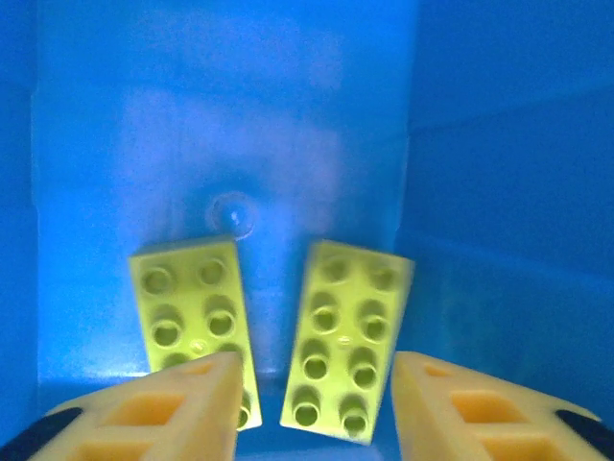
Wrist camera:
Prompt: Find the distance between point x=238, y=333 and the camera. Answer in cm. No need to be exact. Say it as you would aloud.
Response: twelve centimetres

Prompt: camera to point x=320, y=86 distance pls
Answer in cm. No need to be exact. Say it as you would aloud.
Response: thirteen centimetres

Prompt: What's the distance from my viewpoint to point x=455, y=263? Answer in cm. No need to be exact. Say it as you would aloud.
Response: eleven centimetres

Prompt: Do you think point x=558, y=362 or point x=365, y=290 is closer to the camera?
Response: point x=558, y=362

